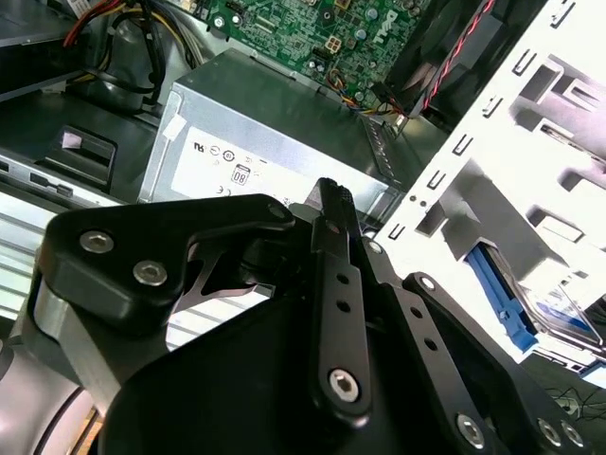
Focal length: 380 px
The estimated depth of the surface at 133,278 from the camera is 7.1 centimeters.
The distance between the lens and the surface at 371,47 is 30.5 centimeters.
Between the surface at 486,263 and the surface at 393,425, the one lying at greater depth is the surface at 486,263.
